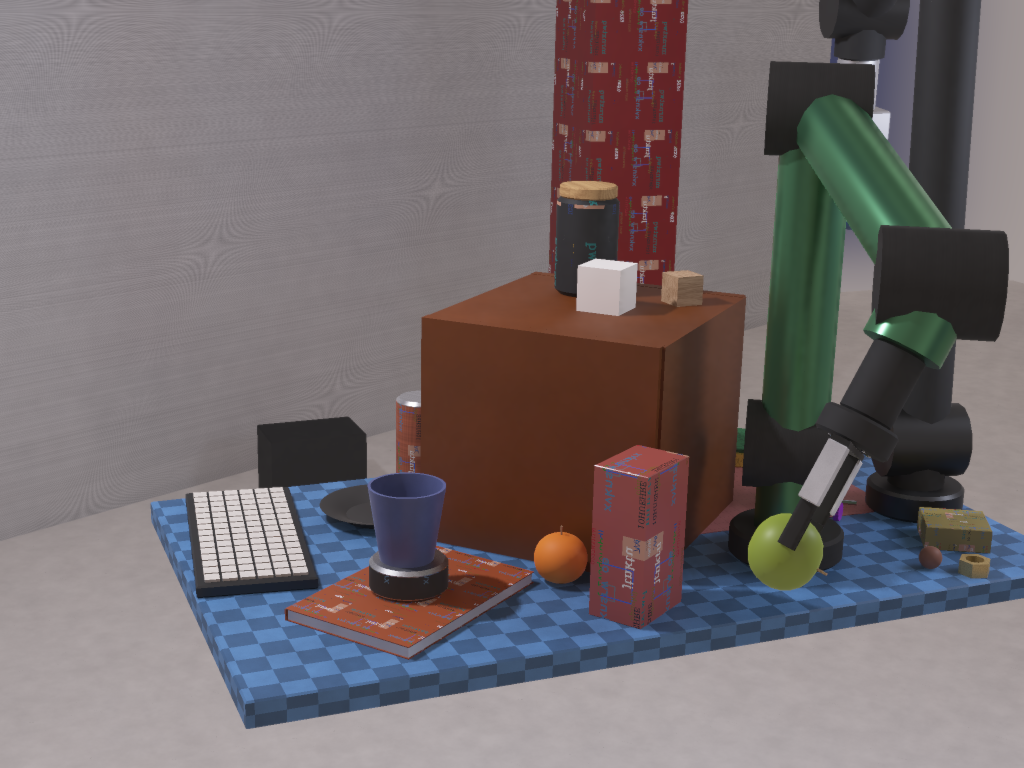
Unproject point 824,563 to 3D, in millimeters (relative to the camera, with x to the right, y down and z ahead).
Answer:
(357, 205, 1666)

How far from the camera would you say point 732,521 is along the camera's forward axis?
172.4 cm

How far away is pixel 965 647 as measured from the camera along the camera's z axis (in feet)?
11.26

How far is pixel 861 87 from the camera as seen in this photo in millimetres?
1524

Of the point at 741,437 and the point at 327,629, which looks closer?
the point at 327,629

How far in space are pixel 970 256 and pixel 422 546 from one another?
0.62 metres

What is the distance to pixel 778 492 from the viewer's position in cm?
166.7

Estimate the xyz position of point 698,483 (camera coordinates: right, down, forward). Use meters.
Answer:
(0.222, 0.119, 1.738)

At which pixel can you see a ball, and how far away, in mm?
[930, 557], 1672 mm

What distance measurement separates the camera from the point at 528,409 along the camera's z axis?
1.64m

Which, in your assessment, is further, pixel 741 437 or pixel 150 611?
pixel 150 611

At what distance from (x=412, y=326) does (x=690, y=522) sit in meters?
3.30

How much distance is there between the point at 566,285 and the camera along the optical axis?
1790 mm

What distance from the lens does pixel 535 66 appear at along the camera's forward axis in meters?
5.16

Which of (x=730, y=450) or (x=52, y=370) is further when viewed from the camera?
(x=52, y=370)

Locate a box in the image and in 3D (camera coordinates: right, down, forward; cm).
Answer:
(954, 530), at (52.6, 17.4, 173.3)

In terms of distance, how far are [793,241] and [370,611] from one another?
1.978 feet

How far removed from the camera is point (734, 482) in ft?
6.43

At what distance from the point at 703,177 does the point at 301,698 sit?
4943 millimetres
